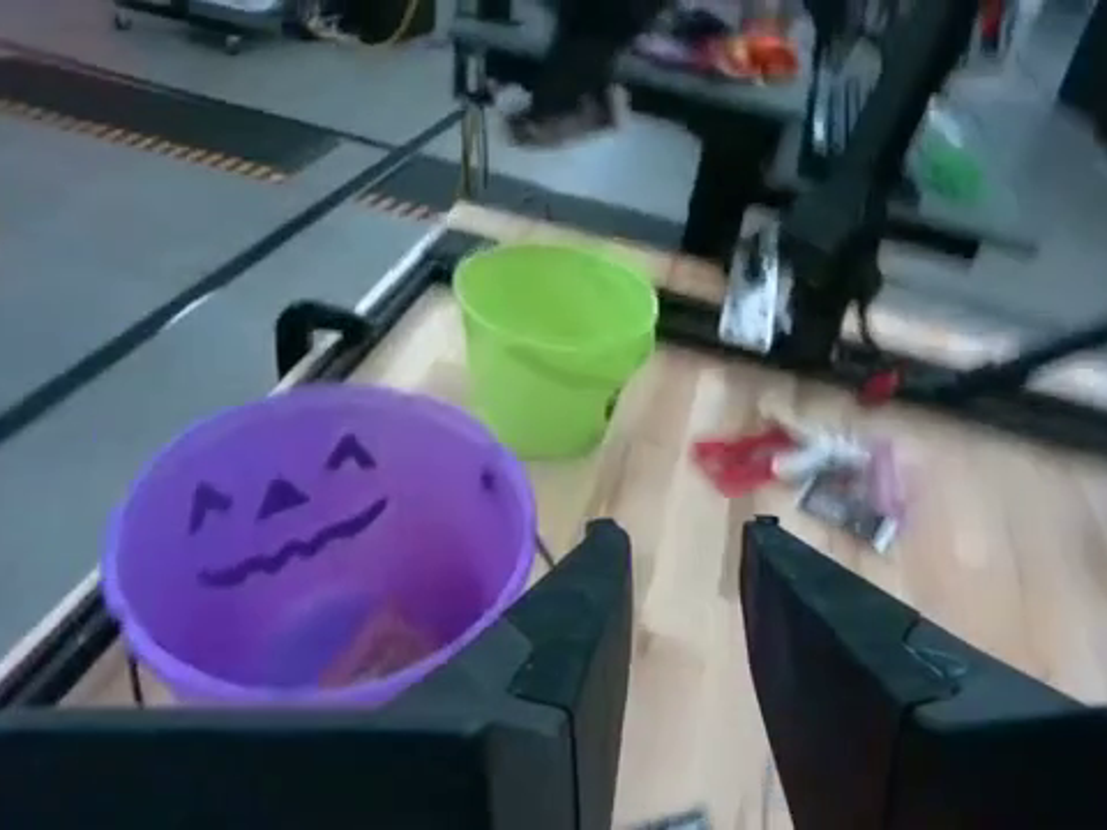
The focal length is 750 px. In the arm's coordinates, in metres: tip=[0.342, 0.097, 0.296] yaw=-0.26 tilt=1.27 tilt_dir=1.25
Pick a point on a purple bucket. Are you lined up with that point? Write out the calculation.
Purple bucket: at (324, 529)
Going straight down, the gripper lands: below the picture
Gap right in the picture ~ -0.139 m
Gap up in the picture ~ 0.225 m
Picture right, in the arm's axes = (cos(yaw), sin(yaw)) = (cos(-0.26), sin(-0.26)) = (0.966, -0.257)
Picture up, in the arm's axes = (-sin(yaw), cos(yaw)) = (0.257, 0.966)
Move = gap right * picture right + gap up * picture up = -0.139 * (0.966, -0.257) + 0.225 * (0.257, 0.966) = (-0.076, 0.253) m
Target = tip + move = (0.342, 0.097) + (-0.076, 0.253) = (0.266, 0.350) m
Distance to move = sqrt((-0.076)**2 + 0.253**2) = 0.264 m
Lined up (within 0.02 m)? 0.264 >= 0.02, so no
